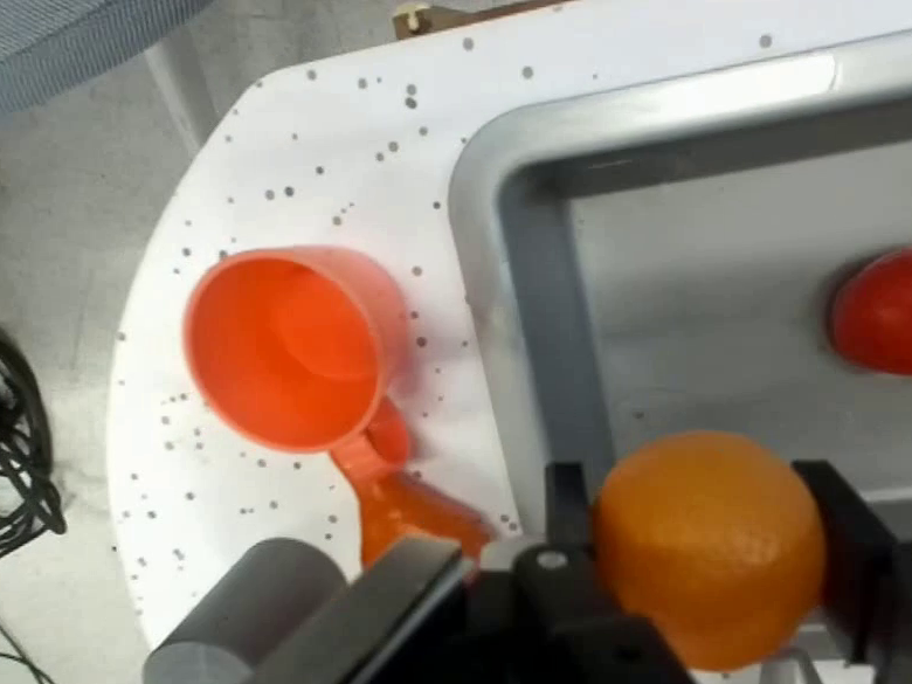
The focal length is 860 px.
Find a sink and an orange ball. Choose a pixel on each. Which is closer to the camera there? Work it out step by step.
Sink: pixel (718, 281), depth ≈ 28.9 cm
Orange ball: pixel (709, 550), depth ≈ 14.0 cm
Compare the depths: 14.0 < 28.9
Closer: orange ball
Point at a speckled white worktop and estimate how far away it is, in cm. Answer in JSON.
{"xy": [340, 165], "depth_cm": 25.3}
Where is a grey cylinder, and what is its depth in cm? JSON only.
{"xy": [251, 619], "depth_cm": 29.8}
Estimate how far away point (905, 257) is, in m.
0.259
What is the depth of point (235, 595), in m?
0.307
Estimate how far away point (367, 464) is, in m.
0.269
